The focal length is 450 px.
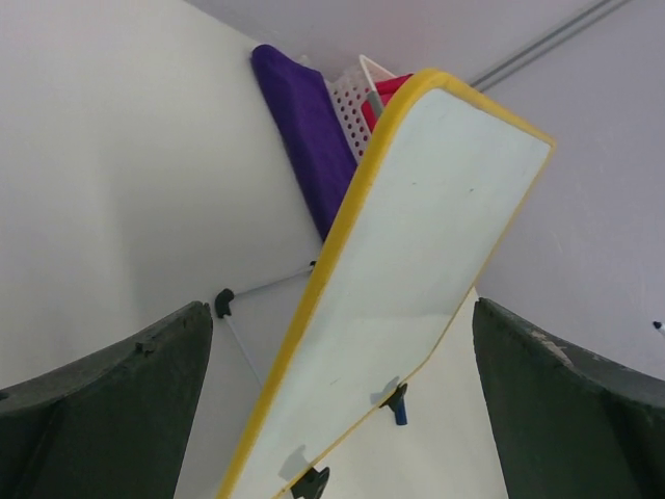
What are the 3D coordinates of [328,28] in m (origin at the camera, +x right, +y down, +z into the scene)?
(-0.005, -0.314, 0.638)

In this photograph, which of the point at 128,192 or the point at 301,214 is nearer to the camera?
the point at 128,192

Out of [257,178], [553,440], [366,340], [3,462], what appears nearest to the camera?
[3,462]

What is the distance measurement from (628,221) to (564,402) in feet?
2.788

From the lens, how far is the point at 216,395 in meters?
0.324

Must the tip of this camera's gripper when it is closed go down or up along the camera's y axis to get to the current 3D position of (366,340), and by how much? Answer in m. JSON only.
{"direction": "down", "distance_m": 0.034}

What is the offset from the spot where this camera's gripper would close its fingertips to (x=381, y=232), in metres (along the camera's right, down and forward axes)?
(0.018, -0.026, 0.039)

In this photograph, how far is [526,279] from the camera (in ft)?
2.870

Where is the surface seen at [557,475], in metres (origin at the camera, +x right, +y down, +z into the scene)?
(0.044, 0.045, 0.086)

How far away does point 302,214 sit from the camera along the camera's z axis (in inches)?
19.88

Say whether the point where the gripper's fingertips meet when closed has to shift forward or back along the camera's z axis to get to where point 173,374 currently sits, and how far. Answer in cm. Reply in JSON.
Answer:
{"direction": "back", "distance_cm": 3.6}

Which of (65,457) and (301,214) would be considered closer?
(65,457)

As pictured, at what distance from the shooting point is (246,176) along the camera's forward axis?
455 mm

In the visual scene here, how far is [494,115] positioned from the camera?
0.740ft

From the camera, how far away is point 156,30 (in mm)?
438

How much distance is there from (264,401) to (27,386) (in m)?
0.125

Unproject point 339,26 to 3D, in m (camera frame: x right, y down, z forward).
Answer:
(0.010, -0.319, 0.642)

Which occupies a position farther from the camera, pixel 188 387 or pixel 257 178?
pixel 257 178

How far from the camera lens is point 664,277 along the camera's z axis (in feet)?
2.460

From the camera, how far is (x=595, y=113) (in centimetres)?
80.4

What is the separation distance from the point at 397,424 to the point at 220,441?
0.758 feet

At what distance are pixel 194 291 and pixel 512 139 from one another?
0.251 m

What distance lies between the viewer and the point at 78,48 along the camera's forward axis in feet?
1.169

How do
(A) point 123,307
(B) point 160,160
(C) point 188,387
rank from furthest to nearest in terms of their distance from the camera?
(B) point 160,160, (A) point 123,307, (C) point 188,387

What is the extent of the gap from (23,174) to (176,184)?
114 millimetres

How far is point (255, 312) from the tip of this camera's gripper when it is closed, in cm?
24.9

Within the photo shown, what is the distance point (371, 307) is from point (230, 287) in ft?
0.589
